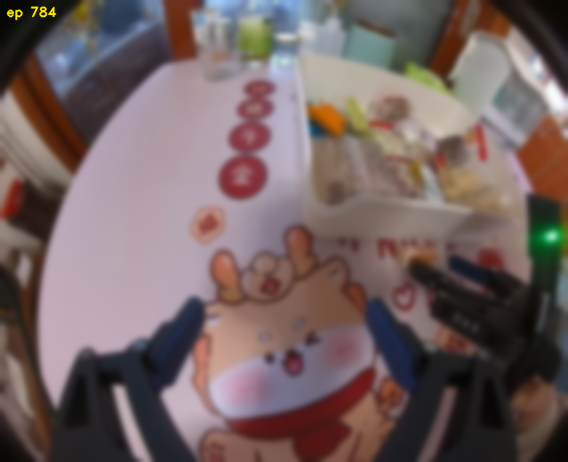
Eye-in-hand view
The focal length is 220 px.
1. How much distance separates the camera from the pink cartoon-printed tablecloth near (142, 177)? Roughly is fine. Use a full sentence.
The distance between the lens and the pink cartoon-printed tablecloth near (142, 177) is 0.23 meters.
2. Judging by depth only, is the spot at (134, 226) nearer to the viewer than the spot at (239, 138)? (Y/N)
Y
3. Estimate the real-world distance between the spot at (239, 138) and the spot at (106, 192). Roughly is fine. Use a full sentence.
In the real scene, the spot at (239, 138) and the spot at (106, 192) are separated by 0.19 meters, point to point.
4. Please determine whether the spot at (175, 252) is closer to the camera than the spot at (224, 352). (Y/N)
N
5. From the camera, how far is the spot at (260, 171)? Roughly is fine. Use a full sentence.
In this image, the depth of the spot at (260, 171) is roughly 0.23 meters.
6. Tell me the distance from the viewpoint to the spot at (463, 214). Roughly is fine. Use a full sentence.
The estimated depth of the spot at (463, 214) from the camera is 0.14 meters.
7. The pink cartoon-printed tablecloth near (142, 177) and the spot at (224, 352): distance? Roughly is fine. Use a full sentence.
The pink cartoon-printed tablecloth near (142, 177) and the spot at (224, 352) are 0.22 meters apart.
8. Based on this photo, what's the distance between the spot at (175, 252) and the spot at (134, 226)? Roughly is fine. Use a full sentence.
distance from the spot at (175, 252) to the spot at (134, 226) is roughly 0.06 meters
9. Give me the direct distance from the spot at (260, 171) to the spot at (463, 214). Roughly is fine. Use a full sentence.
The 3D distance between the spot at (260, 171) and the spot at (463, 214) comes to 0.21 meters.
